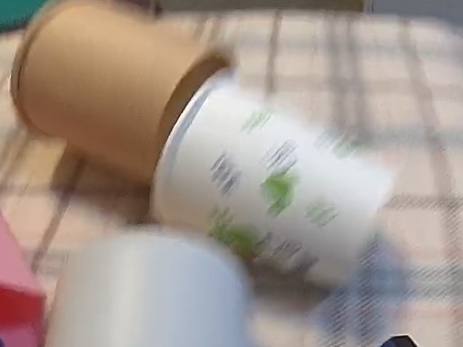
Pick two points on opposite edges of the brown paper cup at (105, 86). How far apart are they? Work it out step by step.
Real size ≈ 7.9 cm
Edges: (73, 149), (145, 11)
Size in the image = sqrt((145 - 73)^2 + (149 - 11)^2) = 156 px
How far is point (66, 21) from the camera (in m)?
0.204
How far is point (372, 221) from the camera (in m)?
0.152
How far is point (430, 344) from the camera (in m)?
0.166
